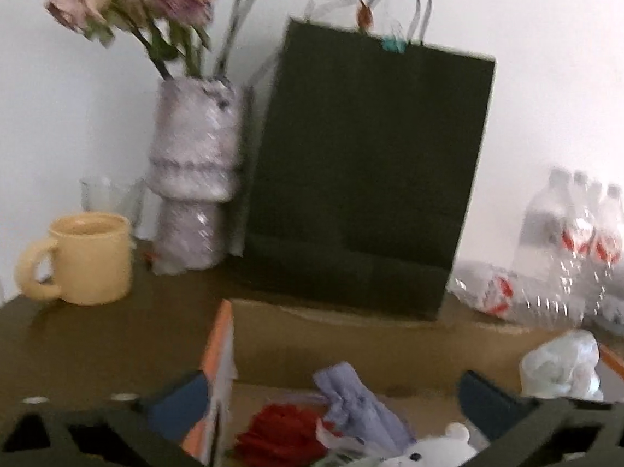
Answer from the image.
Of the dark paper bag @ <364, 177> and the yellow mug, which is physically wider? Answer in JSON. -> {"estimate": "dark paper bag"}
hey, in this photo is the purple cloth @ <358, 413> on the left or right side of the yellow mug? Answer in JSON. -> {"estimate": "right"}
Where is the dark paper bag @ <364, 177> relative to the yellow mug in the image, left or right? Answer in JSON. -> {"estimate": "right"}
